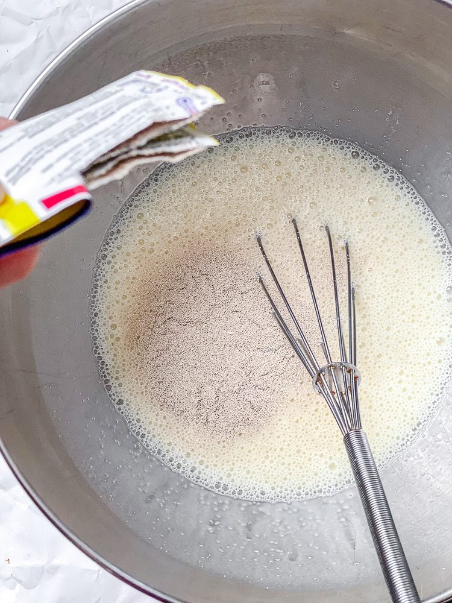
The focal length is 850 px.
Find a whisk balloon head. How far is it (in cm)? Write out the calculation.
Location: (333, 369)
Opposite edges: (291, 219), (351, 429)
Span in the image = √((351 − 291)² + (429 − 219)²) = 218 px
Real span ≈ 9.5 cm
Depth = focal length × real span ÷ span in the image = 850 × 9.5 ÷ 218 = 37.0 cm
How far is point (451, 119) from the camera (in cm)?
40.7
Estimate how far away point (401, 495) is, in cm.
40.5
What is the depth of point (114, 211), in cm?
43.1
